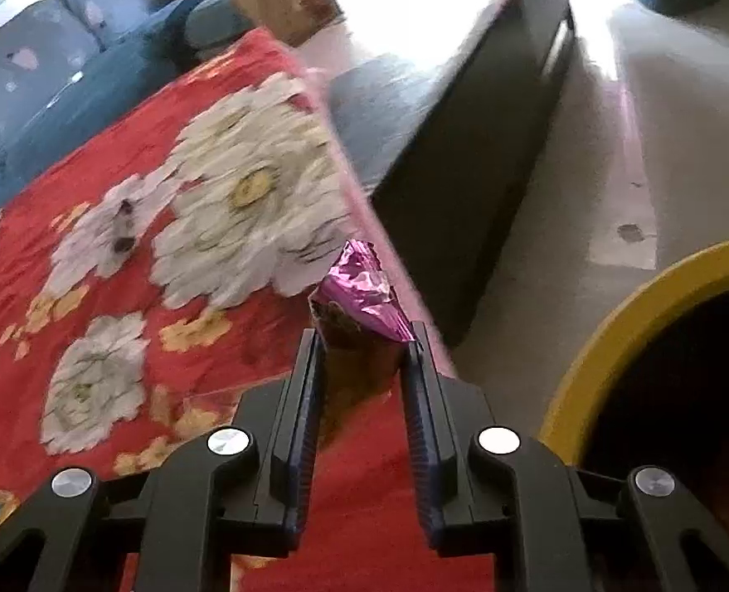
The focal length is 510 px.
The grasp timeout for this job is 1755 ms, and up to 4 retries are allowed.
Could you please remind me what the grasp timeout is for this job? 1755 ms
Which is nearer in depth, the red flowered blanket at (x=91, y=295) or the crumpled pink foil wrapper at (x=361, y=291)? The crumpled pink foil wrapper
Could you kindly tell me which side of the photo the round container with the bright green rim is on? On the right, but its rim is yellow.
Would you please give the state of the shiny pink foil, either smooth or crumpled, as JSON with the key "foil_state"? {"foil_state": "crumpled"}
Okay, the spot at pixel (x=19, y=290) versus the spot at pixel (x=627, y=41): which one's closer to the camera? The spot at pixel (x=19, y=290)
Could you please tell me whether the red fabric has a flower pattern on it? Yes, the red fabric has a flower pattern.
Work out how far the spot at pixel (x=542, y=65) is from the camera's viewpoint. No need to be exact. 103 centimeters
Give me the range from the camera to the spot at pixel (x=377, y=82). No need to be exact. 72 centimeters
